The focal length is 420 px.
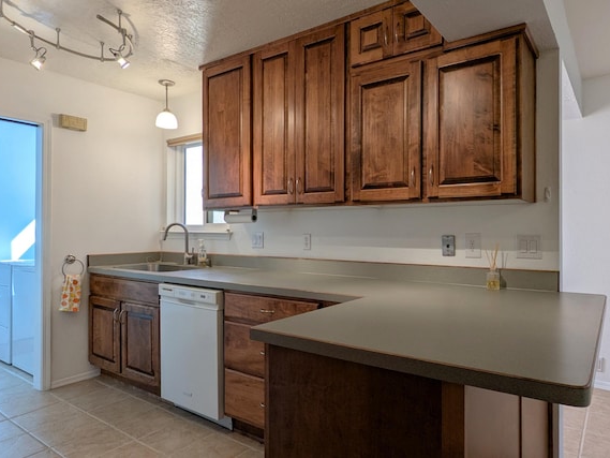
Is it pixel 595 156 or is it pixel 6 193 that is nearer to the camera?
pixel 595 156

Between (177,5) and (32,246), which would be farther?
(32,246)

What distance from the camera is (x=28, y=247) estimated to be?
4.35 metres

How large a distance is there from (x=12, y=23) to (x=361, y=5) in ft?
5.64

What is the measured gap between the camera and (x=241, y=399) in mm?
2302

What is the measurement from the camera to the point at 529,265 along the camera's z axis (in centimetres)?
206

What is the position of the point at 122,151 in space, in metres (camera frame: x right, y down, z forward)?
(-1.53, -0.65, 3.50)

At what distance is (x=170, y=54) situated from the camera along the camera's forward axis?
2.74 meters

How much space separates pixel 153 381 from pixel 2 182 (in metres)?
2.90

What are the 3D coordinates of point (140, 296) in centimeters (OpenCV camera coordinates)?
(-112, 46, 285)

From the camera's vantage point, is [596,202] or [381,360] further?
[596,202]

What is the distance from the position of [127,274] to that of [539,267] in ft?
8.28

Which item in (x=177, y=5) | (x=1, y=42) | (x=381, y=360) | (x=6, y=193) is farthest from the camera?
(x=6, y=193)

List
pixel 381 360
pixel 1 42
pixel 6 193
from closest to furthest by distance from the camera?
1. pixel 381 360
2. pixel 1 42
3. pixel 6 193

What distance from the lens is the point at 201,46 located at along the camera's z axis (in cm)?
263

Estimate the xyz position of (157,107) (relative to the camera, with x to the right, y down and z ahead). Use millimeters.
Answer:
(-1318, -1078, 3737)

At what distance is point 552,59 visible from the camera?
1967mm

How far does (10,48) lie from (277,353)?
8.96 ft

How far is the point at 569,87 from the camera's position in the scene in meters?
2.62

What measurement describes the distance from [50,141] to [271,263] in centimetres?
185

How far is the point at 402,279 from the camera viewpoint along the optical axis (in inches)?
93.7

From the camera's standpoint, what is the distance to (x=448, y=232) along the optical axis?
7.52 ft

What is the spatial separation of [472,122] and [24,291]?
3.46m
